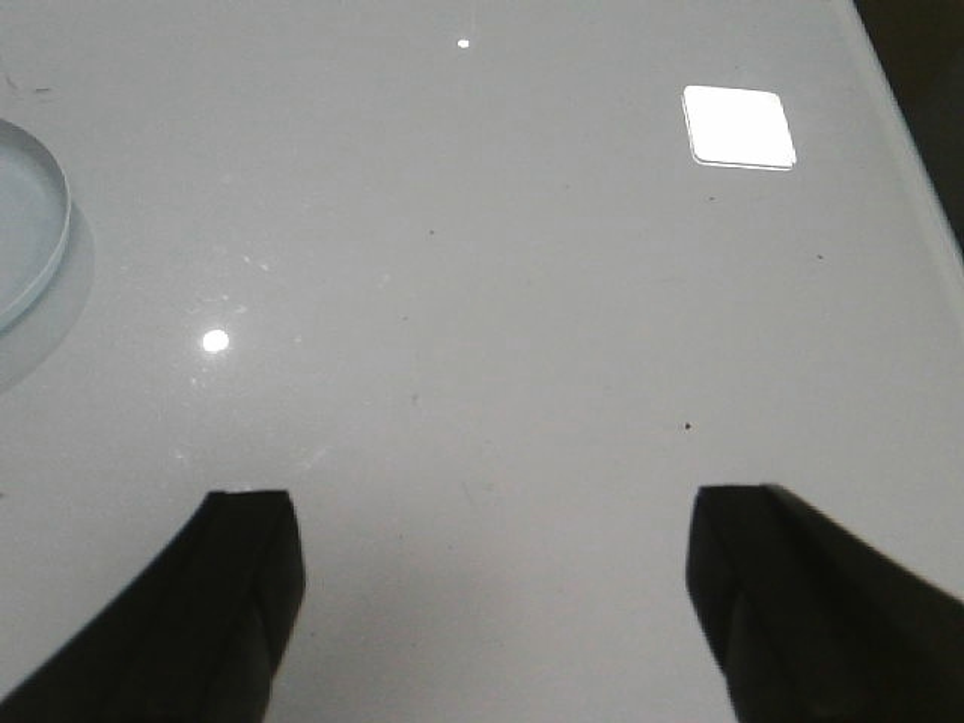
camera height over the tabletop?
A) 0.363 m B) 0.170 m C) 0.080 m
A) 0.363 m

